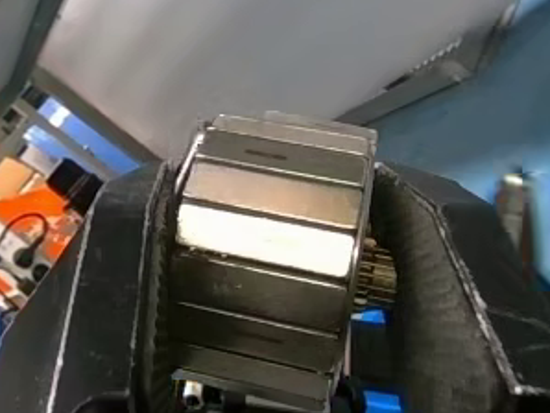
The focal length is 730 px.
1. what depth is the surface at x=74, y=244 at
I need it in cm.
7.6 centimeters.
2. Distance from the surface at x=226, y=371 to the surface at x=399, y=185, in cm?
3.2 centimeters.
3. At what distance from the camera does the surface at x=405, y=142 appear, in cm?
76.6 centimeters.
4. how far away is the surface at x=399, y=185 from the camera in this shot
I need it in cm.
9.5 centimeters.
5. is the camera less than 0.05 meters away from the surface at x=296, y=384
No.
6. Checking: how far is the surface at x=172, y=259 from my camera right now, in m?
0.089 meters.
